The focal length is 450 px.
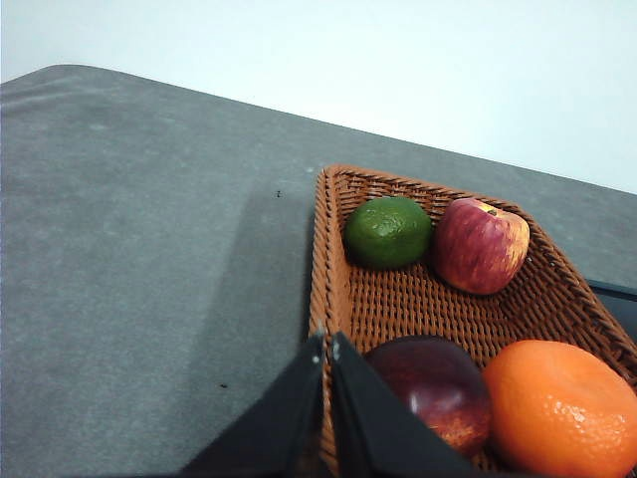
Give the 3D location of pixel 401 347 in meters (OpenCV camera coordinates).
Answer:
(0.033, 0.051, 0.214)

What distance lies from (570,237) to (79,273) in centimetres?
52.4

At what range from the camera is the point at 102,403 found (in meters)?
0.227

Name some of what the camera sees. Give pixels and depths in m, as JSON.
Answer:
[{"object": "plum", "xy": [433, 389], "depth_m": 0.195}]

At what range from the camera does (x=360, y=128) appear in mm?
724

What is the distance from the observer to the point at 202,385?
251 mm

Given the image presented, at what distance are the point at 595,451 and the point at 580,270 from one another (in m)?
0.331

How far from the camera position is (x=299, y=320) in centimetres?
31.3

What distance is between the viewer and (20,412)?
0.698 feet

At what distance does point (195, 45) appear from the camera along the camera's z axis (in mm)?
659

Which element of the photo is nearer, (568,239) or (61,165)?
(61,165)

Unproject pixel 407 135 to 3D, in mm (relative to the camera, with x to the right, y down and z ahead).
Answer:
(123, -165, 729)

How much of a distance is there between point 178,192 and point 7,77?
1.570ft

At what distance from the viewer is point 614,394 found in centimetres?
21.6

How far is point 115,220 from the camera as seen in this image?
36.2cm

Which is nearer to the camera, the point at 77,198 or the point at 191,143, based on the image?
the point at 77,198

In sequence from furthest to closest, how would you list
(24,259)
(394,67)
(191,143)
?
(394,67) > (191,143) > (24,259)

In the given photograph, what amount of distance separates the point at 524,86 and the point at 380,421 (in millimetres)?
719
